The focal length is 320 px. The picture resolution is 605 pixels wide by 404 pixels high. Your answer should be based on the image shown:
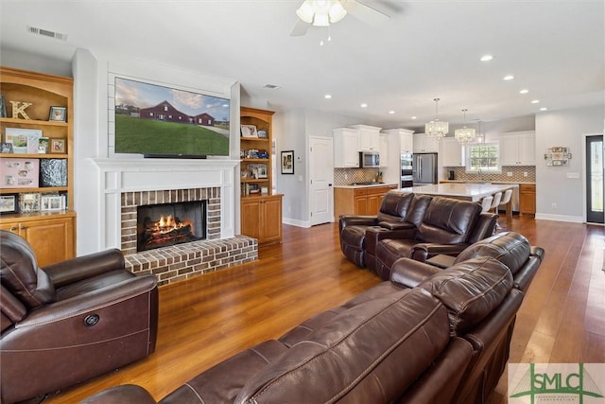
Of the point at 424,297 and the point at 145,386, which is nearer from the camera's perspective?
the point at 424,297

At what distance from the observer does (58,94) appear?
3.64m

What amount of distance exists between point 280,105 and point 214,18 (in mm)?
3919

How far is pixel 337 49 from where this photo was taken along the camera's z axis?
367 centimetres

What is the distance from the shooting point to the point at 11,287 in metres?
1.68

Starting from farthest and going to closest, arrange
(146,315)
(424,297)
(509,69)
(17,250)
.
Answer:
(509,69) > (146,315) > (17,250) > (424,297)

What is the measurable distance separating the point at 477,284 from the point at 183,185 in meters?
3.85

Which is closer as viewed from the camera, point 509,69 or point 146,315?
point 146,315

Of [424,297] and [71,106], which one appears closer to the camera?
[424,297]

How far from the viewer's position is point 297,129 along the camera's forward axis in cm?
725

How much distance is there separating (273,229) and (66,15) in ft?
12.7

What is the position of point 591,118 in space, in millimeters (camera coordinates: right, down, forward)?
(6534, -1882, 7133)

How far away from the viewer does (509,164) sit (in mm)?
8797

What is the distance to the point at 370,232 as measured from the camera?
3973mm

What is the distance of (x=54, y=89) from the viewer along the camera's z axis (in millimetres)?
3598

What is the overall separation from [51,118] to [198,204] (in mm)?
1976

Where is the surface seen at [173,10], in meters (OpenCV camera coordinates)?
(-1.12, -1.66, 2.75)

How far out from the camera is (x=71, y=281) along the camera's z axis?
2.41m

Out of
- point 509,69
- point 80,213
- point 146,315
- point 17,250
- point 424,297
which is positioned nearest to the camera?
point 424,297

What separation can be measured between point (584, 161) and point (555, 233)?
2402 millimetres

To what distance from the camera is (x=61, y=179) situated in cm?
383

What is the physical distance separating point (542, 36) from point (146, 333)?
4.60 m

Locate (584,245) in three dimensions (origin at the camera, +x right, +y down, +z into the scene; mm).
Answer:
(4689, 723, 5238)
